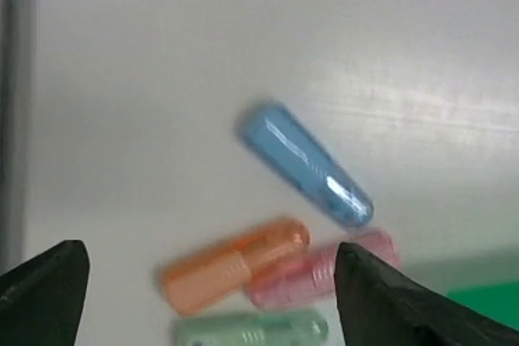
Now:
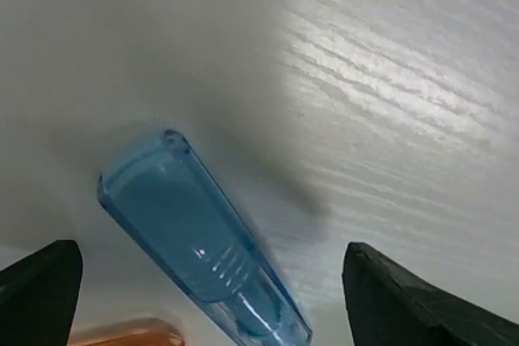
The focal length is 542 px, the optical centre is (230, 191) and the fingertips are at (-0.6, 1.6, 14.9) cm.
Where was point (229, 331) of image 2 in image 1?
[325, 210]
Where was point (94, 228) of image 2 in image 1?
[239, 161]
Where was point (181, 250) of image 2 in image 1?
[293, 158]
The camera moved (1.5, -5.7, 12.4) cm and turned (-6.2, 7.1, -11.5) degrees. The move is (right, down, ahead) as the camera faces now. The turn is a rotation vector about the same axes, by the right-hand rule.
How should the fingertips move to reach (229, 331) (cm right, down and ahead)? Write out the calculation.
Match in image 1: (325, 210)
Lens distortion: small
With the camera's turn undone = (325, 210) rotated by (6.2, -7.1, 11.5) degrees = (258, 163)
Shift in y = 163 - 331 = -168 px
Pixels from centre = 163 - 191 = -28 px
Depth = (focal length * move down - pixels from centre * move ahead) / shift = (542 * (-5.7) - (-28) * 12.4) / (-168) = (-3089.4 - (-347.2)) / (-168) = -2742.2 / (-168) = 16.3 cm
Right of the camera = (x - centre x) * depth / focal length = (229 - 230) * 16.3 / 542 = 0.0 cm
Down from the camera = (y - centre y) * depth / focal length = (331 - 191) * 16.3 / 542 = 4.2 cm
Offset = (right, down, depth) - fingertips = (0.0, 4.2, 16.3) - (-0.6, 1.6, 14.9) = (0.6, 2.6, 1.4) cm
Between the fingers? no
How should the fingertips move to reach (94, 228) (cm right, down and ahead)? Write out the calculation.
Match in image 1: (239, 161)
Lens distortion: small
With the camera's turn undone = (239, 161) rotated by (6.2, -7.1, 11.5) degrees = (184, 97)
Shift in y = 97 - 228 = -131 px
Pixels from centre = 97 - 191 = -94 px
Depth = (focal length * move down - pixels from centre * move ahead) / shift = (542 * (-5.7) - (-94) * 12.4) / (-131) = (-3089.4 - (-1165.6)) / (-131) = -1923.8 / (-131) = 14.7 cm
Right of the camera = (x - centre x) * depth / focal length = (94 - 230) * 14.7 / 542 = -3.7 cm
Down from the camera = (y - centre y) * depth / focal length = (228 - 191) * 14.7 / 542 = 1.0 cm
Offset = (right, down, depth) - fingertips = (-3.7, 1.0, 14.7) - (-0.6, 1.6, 14.9) = (-3.1, -0.6, -0.2) cm
Between the fingers? maybe
